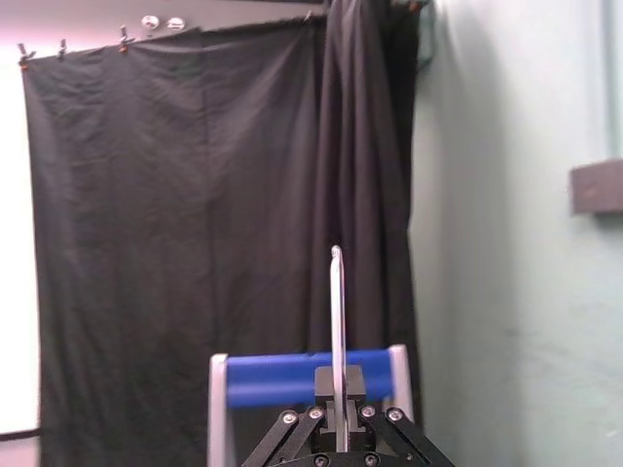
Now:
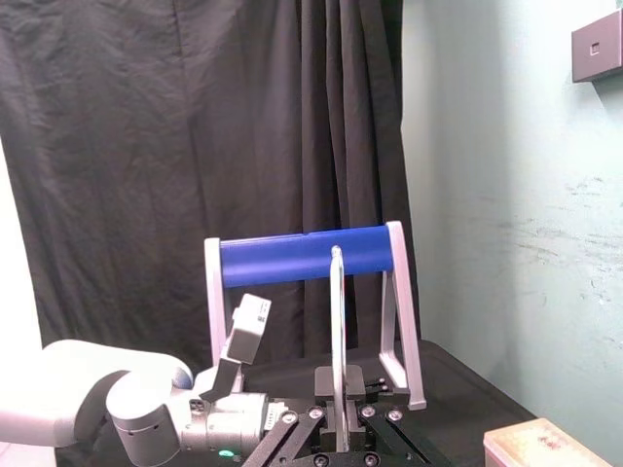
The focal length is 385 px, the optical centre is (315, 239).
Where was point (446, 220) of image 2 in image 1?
[453, 315]
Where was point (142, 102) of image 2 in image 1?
[166, 184]
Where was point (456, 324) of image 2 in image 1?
[462, 424]
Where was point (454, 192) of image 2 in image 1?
[461, 289]
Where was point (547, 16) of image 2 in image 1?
[547, 146]
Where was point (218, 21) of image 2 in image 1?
[243, 117]
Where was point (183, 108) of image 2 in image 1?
[204, 192]
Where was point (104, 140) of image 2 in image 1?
[127, 216]
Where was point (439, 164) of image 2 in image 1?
[447, 260]
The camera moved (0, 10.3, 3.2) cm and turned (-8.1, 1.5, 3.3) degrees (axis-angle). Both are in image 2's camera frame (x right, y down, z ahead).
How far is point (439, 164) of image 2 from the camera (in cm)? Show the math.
Match in image 1: (447, 260)
Lens distortion: small
Without the rotation = (447, 260) rotated by (8.1, -1.5, -3.3) degrees = (436, 198)
Shift in y = 198 - 164 = 34 px
Pixels from centre = 198 - 239 = -41 px
Depth = (focal length × move down - pixels from centre × move ahead) / shift = (385 × 10.3 - (-41) × 3.2) / 34 = (3965.5 - (-131.2)) / 34 = 4096.7 / 34 = 120.5 cm
